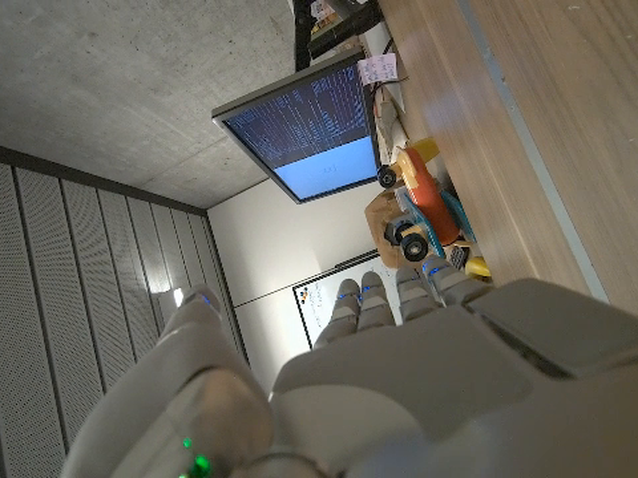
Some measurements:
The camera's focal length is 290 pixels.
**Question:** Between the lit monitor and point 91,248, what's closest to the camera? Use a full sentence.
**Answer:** Of point 91,248 and the lit monitor, the one nearer the lens is the lit monitor.

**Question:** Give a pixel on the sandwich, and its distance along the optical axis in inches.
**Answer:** No sandwich in view, so I can't say.

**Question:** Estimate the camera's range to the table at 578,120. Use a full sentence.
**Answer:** From where the picture was taken, the table at 578,120 is about 8.8 inches away.

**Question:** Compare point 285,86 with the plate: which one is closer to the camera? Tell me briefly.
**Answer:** No plate in view, so I can't say.

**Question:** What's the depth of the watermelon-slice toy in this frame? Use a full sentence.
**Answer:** I'd need a view that shows the watermelon-slice toy, and this one doesn't.

